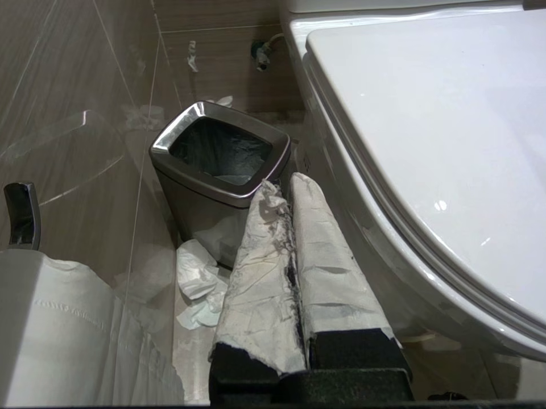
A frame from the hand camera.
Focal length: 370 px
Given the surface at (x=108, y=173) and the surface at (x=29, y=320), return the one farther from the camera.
The surface at (x=108, y=173), by depth.
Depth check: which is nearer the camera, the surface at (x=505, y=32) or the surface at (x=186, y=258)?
The surface at (x=505, y=32) is nearer.
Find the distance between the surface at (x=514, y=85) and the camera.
Its depth is about 499 mm.
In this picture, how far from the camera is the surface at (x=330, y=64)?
Approximately 526 mm.
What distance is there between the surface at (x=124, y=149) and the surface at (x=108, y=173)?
Around 79 mm.
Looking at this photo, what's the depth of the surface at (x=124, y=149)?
I'd estimate 559 mm.
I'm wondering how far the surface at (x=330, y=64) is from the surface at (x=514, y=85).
Straight line: 241 mm.
